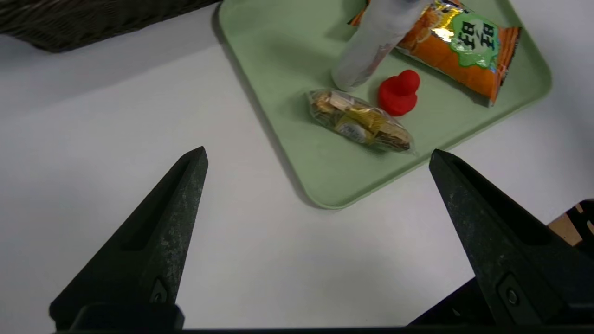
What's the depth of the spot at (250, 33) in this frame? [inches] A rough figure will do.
14 inches
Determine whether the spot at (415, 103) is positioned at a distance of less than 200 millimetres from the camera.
No
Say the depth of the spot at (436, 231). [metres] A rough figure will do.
0.34 metres
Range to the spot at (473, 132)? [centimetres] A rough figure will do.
37 centimetres
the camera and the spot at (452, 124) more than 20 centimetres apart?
Yes
